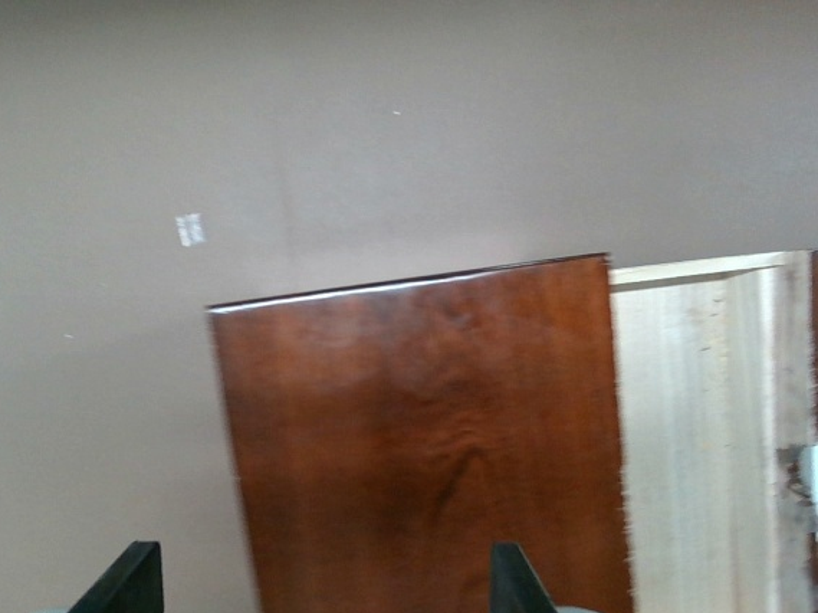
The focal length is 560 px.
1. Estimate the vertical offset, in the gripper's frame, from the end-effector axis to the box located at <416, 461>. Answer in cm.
The TCP, moving up or down in the gripper frame to center on the box located at <416, 461>, needs to go 2.7 centimeters down.
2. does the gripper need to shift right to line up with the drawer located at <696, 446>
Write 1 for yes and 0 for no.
1
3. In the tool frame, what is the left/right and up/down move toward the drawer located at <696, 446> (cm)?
Go 28.6 centimeters to the right and 4.2 centimeters down.
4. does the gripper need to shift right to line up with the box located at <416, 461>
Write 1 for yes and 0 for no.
1
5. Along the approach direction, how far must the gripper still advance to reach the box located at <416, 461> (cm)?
Still 19.8 centimeters.
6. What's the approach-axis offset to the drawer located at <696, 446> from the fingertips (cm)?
Still 29.1 centimeters.
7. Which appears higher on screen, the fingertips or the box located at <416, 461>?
In the picture, the box located at <416, 461> appears higher than the fingertips.
